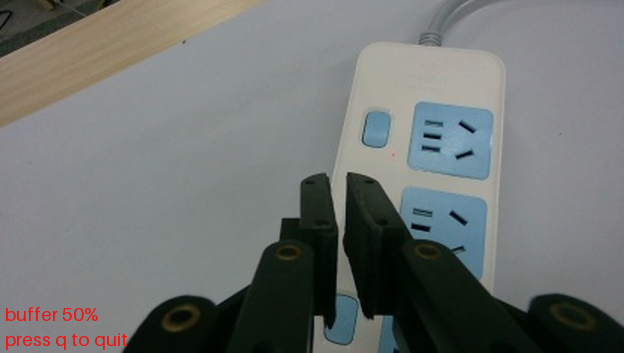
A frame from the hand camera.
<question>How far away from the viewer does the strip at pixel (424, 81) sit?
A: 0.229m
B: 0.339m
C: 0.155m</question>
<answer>C: 0.155m</answer>
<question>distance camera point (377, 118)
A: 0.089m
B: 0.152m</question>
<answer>B: 0.152m</answer>
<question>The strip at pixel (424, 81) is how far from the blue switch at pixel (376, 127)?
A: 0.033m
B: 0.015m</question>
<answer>A: 0.033m</answer>
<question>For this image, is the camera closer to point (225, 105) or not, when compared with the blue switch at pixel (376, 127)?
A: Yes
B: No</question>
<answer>B: No</answer>
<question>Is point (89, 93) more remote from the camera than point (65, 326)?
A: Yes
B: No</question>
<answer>A: Yes</answer>
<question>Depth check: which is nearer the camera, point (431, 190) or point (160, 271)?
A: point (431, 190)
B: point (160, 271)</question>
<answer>A: point (431, 190)</answer>
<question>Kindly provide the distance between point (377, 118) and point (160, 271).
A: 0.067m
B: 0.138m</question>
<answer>B: 0.138m</answer>
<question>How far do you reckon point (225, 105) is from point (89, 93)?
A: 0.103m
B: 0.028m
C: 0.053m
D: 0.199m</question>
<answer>A: 0.103m</answer>
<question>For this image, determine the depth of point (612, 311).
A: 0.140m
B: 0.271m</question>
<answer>A: 0.140m</answer>
